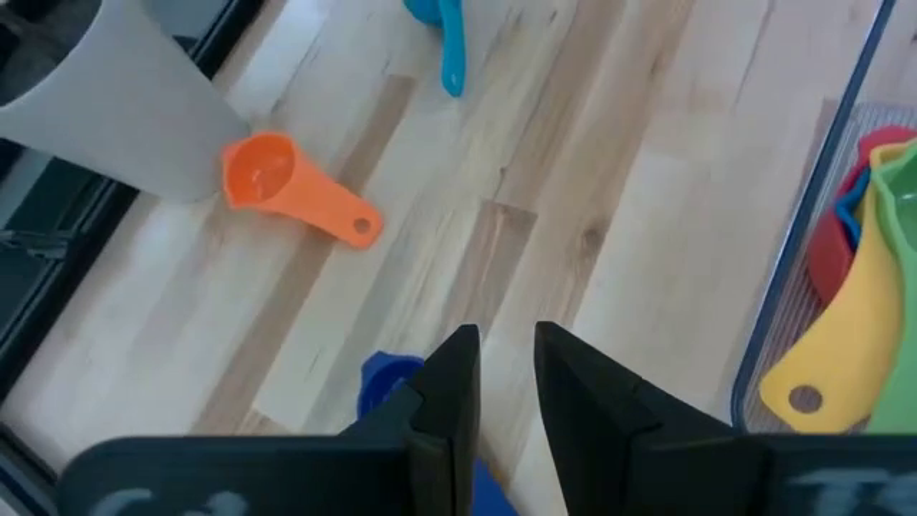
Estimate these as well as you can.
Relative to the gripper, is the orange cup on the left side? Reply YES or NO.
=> YES
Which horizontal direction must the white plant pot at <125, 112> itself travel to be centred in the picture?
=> Right
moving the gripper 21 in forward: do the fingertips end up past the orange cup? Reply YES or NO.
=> YES
